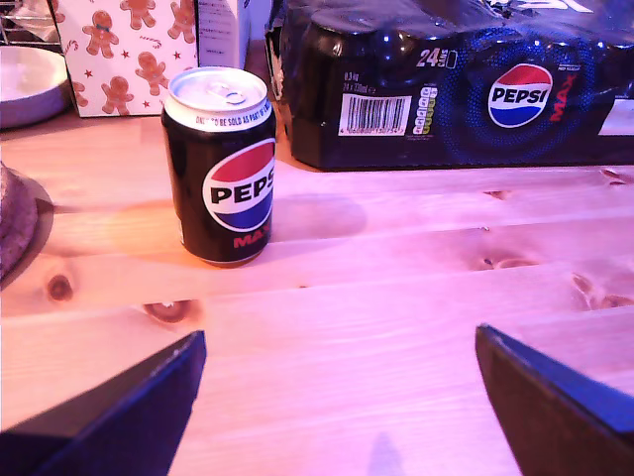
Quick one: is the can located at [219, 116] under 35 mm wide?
No.
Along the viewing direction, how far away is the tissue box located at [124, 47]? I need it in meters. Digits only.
0.391
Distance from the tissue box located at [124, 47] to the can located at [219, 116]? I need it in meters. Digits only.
0.222
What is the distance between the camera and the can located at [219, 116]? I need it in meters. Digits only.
0.235
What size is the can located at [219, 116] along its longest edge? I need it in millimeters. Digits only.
121
